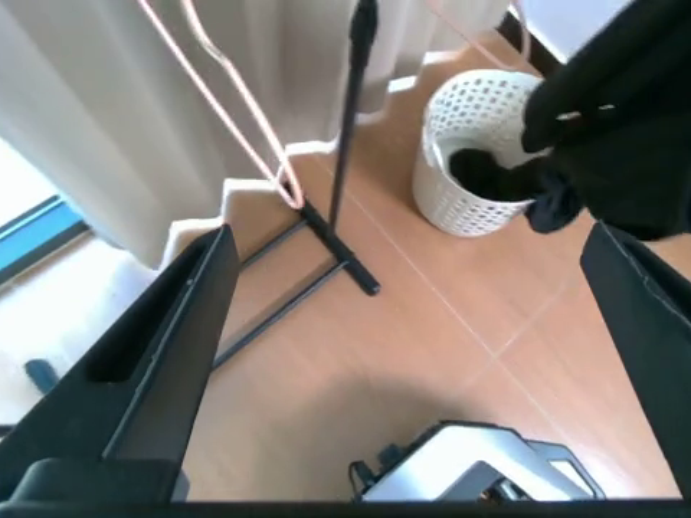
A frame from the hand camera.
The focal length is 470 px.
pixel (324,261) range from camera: 131 centimetres
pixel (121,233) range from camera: 100 centimetres
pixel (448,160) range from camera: 144 centimetres
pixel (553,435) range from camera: 122 centimetres
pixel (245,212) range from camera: 132 centimetres
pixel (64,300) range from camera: 120 centimetres
